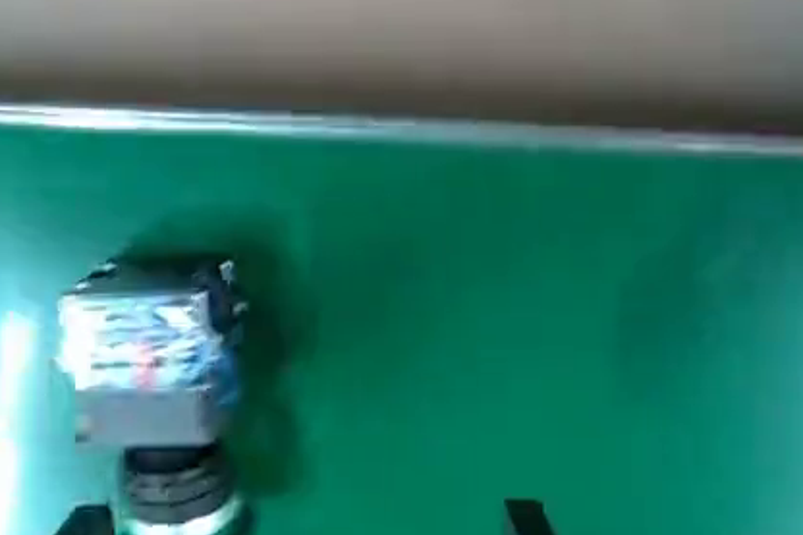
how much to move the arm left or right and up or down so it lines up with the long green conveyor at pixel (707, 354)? right 10.1 centimeters, up 2.3 centimeters
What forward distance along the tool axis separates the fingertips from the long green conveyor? 4.3 centimeters
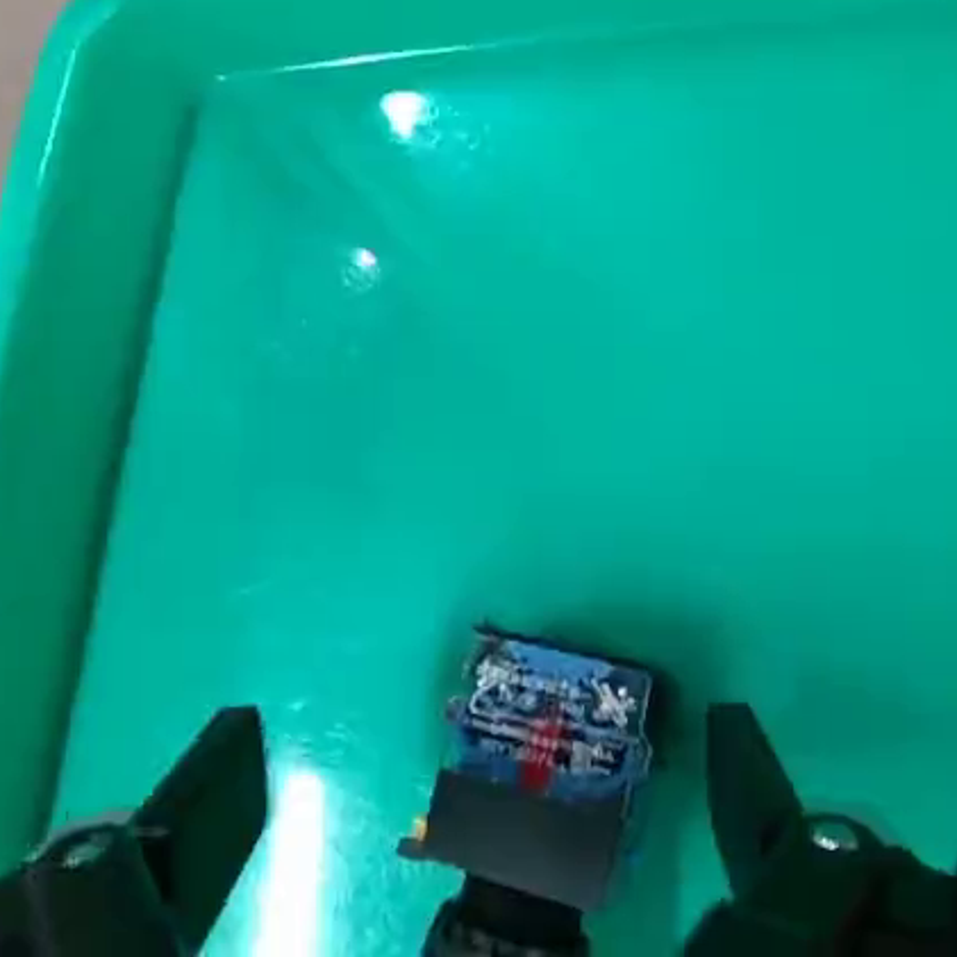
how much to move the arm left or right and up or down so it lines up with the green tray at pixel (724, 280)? right 4.8 centimeters, up 7.9 centimeters
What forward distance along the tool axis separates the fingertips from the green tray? 4.7 centimeters
